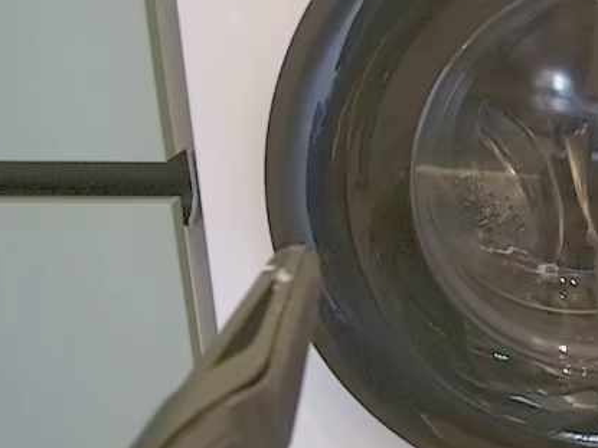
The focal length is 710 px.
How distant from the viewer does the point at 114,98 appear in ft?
1.676

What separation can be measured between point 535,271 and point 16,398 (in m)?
0.428

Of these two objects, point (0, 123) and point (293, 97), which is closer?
point (293, 97)

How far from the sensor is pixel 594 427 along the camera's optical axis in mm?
508

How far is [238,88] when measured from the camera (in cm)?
48.0

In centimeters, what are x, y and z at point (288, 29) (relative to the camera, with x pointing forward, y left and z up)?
(45.6, 0.6, 12.4)

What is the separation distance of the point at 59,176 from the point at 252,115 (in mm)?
151

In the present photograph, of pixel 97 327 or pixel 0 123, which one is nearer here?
pixel 0 123

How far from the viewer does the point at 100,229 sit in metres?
0.557

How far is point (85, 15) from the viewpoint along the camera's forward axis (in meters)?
0.490

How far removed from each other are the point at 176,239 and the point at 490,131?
0.785 feet

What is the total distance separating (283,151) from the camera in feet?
1.529

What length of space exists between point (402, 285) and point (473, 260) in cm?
5.7

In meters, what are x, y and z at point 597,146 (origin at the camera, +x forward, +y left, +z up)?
(0.468, -0.209, 0.054)

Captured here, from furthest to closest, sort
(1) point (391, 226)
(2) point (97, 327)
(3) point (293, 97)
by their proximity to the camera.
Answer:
(2) point (97, 327) > (1) point (391, 226) > (3) point (293, 97)

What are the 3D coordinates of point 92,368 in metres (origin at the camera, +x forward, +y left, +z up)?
(0.613, 0.155, -0.111)

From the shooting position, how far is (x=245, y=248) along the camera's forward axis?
1.736 feet

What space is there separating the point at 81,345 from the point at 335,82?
0.990 ft

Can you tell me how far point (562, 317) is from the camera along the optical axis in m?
0.517

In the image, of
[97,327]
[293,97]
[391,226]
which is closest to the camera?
[293,97]

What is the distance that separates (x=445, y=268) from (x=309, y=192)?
121mm

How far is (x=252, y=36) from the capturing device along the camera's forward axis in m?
0.464

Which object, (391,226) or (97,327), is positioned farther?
(97,327)
